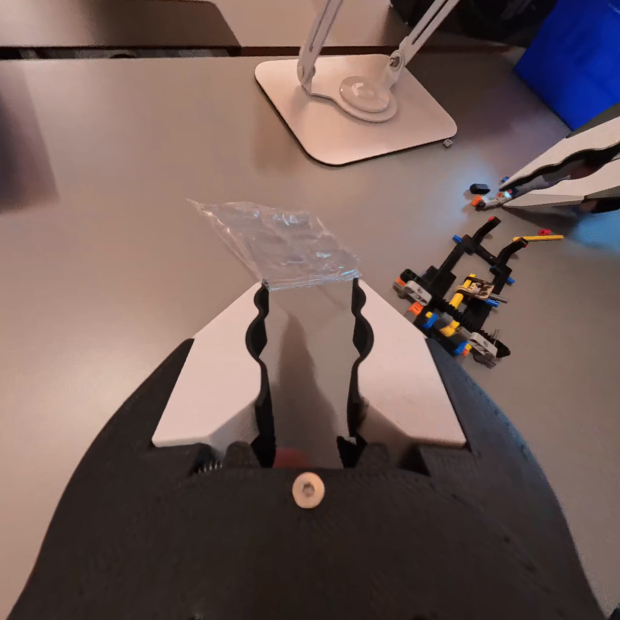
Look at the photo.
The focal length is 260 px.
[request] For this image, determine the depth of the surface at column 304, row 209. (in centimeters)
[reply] Depth: 23.9 cm.
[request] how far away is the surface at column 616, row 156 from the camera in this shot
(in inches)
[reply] Its depth is about 10.3 in.
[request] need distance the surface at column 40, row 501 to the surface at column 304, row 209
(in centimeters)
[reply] It's about 25.4 cm.
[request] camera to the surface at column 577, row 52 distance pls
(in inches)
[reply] The depth is 14.8 in.
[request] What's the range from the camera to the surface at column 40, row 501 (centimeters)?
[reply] Close to 13.2 cm.
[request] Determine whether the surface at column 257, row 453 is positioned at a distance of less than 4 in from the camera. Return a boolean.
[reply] false
